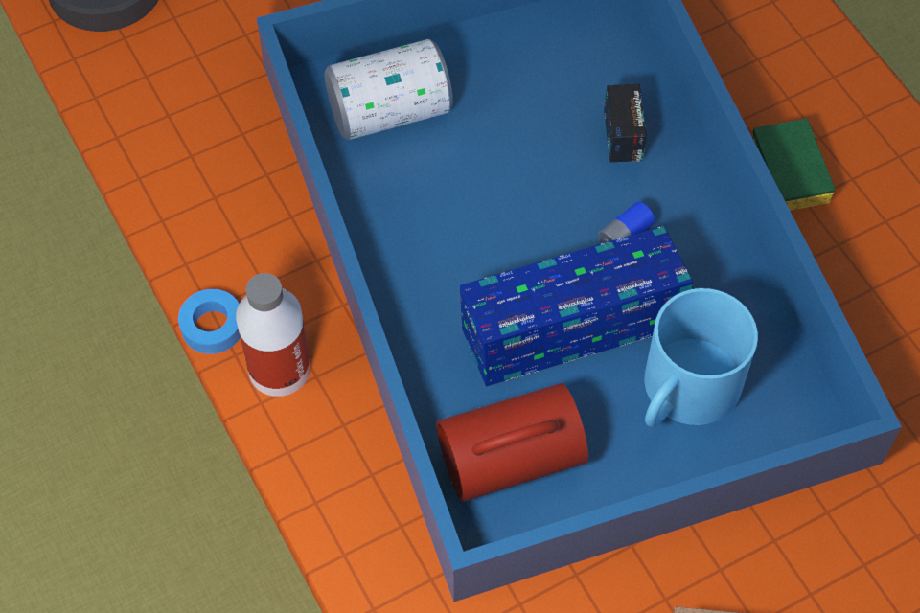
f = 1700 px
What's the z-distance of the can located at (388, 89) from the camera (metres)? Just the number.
1.62

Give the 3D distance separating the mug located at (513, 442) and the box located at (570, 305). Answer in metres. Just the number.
0.16

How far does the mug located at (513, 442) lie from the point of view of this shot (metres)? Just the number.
1.40

